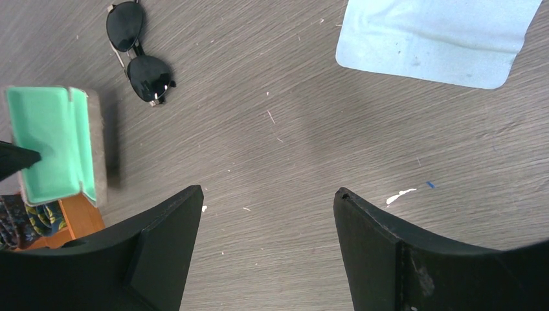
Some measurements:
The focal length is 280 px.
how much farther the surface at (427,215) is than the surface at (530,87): 5 centimetres
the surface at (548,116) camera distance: 20 centimetres
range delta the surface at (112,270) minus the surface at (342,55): -19 centimetres
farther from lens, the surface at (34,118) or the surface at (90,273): the surface at (34,118)
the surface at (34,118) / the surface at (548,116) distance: 53 centimetres
